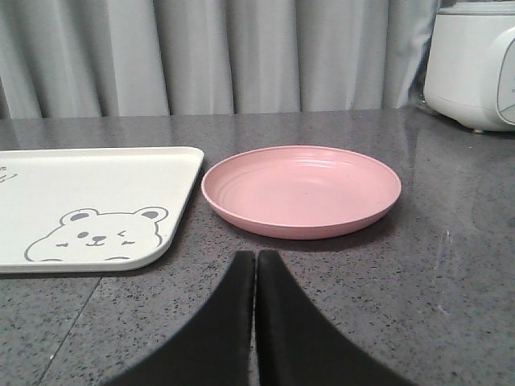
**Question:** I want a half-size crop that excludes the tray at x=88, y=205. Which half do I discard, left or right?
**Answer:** Left

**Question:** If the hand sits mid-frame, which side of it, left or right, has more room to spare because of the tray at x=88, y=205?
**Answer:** Right

